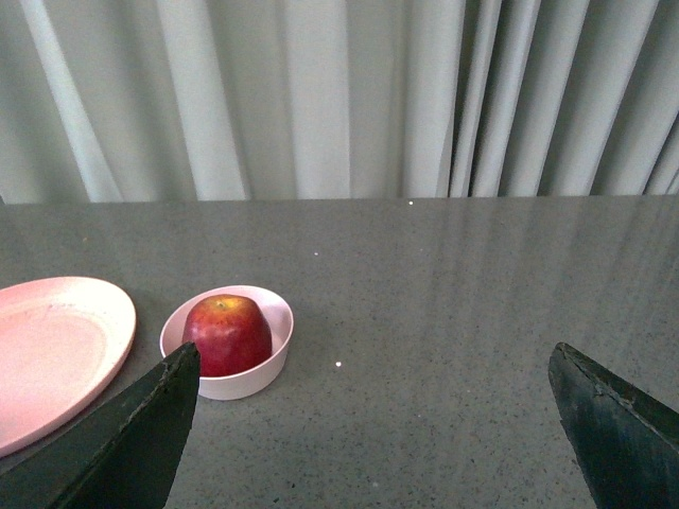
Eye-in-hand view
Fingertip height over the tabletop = 23 centimeters
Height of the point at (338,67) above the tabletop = 22 centimeters
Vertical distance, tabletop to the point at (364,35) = 26 centimeters
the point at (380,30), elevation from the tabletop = 26 centimeters
